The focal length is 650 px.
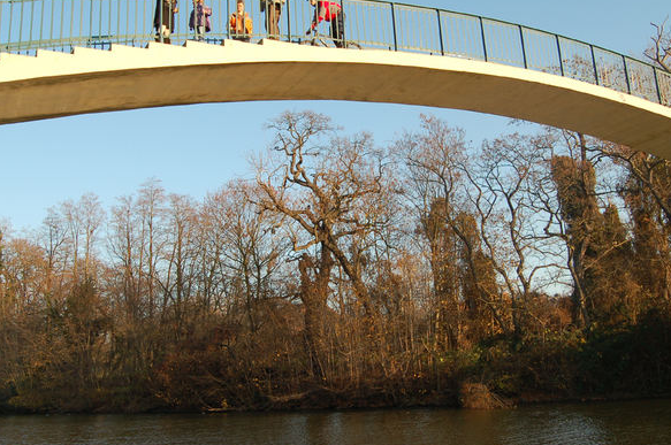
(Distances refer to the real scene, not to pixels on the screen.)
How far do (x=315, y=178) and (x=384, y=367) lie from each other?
8.78 m

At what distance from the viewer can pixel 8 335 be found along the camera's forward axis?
34.1 meters

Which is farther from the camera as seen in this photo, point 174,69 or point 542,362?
point 542,362

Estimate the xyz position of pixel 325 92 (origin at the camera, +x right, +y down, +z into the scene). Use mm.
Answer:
(-171, -2144, 10683)

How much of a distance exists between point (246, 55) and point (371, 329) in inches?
727

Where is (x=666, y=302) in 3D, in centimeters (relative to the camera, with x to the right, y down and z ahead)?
(1176, 285, 2343)

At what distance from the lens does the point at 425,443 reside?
15.0 metres

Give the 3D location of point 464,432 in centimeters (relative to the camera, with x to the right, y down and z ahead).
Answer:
(317, 518, 1633)

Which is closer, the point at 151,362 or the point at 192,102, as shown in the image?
the point at 192,102

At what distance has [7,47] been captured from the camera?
8286mm

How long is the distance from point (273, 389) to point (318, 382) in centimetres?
221

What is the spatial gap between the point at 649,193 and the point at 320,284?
43.4 ft

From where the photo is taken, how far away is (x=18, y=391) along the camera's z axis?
32.4 meters

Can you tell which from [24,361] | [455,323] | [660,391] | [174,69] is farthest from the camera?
[24,361]

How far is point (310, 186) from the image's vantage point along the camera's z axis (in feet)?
94.4

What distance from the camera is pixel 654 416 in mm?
16936

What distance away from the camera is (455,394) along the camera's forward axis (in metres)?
23.6

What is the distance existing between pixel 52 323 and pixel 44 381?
3.09 metres

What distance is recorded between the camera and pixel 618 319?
24.6 meters

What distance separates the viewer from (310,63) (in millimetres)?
9407

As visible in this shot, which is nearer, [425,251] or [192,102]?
[192,102]

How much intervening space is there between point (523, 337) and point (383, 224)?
24.7 ft

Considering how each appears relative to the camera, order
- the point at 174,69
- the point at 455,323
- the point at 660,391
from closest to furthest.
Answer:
1. the point at 174,69
2. the point at 660,391
3. the point at 455,323
